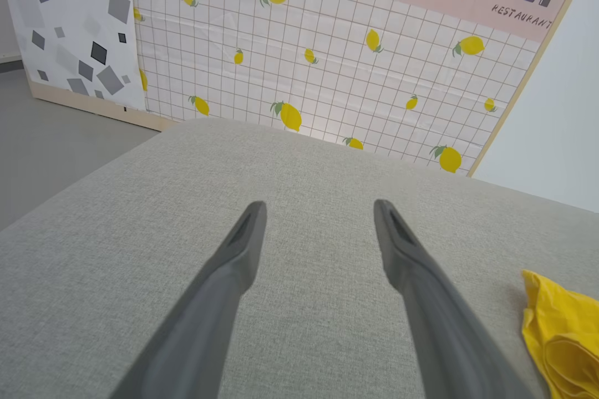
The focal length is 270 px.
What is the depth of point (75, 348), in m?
0.158
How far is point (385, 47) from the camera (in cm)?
81.3
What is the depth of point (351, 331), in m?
0.193
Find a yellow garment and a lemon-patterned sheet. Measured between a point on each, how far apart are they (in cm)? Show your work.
Yellow garment: at (597, 353), depth ≈ 16.1 cm
Lemon-patterned sheet: at (380, 76), depth ≈ 85.8 cm
Gap in the image plane ≈ 46.7 cm
Depth gap = 85.8 - 16.1 = 69.7 cm
Straight-line distance = √(gap in the image plane² + depth gap²) = √(46.7² + 69.7²) = 83.9 cm
